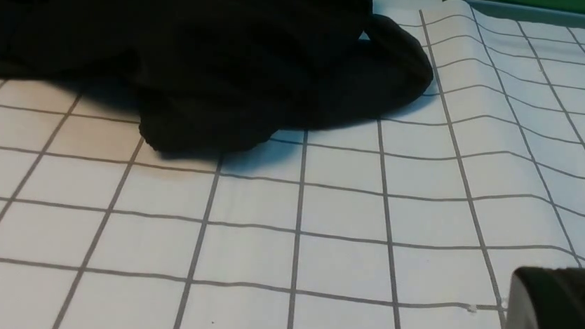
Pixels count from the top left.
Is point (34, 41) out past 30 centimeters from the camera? Yes
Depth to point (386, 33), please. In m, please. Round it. 0.46 meters from the camera.
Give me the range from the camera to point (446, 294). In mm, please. It's roughly 302 millimeters from the lens.
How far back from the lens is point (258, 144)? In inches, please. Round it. It's 14 inches away.
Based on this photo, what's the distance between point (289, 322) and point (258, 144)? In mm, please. About 115 millimeters.
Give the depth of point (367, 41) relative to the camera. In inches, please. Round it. I'd say 18 inches.
